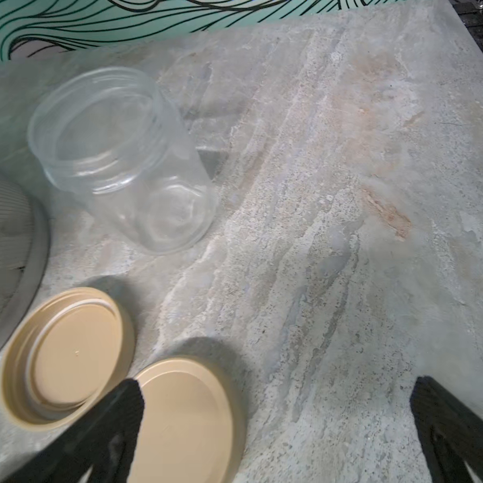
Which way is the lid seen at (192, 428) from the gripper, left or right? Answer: left
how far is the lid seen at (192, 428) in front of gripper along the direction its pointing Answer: approximately 3.9 cm
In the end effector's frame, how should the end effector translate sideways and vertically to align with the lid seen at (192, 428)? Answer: left 5.2 cm, down 8.7 cm
